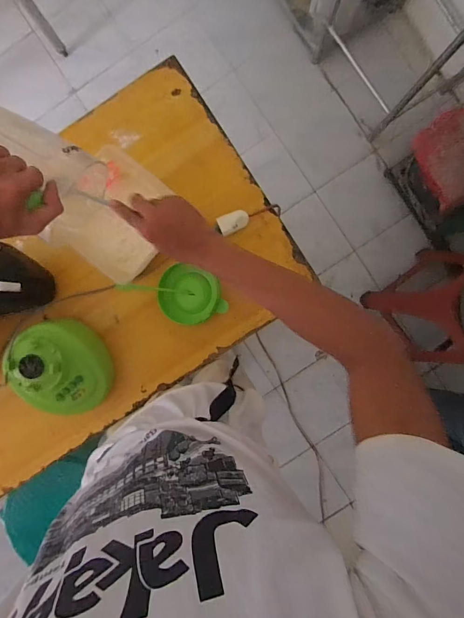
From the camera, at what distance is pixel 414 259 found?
134.3 cm

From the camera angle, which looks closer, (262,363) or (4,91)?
(262,363)

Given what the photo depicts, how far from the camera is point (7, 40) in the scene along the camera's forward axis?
136.0cm

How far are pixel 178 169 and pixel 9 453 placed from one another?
72.9 centimetres

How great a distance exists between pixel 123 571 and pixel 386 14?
184.3 centimetres

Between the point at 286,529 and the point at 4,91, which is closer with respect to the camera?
the point at 286,529

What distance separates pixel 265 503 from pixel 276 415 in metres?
0.34

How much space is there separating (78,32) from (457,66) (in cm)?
142.2

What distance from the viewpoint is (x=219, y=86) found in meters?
1.42

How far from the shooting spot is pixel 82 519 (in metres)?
0.32

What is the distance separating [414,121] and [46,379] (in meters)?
1.39

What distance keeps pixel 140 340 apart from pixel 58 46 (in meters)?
1.36

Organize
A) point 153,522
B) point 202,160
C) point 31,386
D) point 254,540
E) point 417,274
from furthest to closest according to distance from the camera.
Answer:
1. point 417,274
2. point 202,160
3. point 31,386
4. point 153,522
5. point 254,540

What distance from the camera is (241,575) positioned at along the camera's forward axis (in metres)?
0.24

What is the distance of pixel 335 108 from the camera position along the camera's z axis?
1386mm

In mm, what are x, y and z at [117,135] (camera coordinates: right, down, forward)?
(-241, -365, 744)

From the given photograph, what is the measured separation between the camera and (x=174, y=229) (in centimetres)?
47.2

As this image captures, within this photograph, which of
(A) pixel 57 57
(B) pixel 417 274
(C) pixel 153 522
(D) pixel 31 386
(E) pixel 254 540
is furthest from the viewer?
(A) pixel 57 57

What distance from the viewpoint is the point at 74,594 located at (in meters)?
0.24

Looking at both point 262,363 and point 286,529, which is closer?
point 286,529

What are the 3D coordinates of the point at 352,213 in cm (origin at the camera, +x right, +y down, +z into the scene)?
(49.0, -38.8, 143.3)

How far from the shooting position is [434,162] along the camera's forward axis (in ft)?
3.96

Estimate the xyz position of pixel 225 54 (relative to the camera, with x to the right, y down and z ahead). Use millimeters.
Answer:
(-27, -1024, 1418)
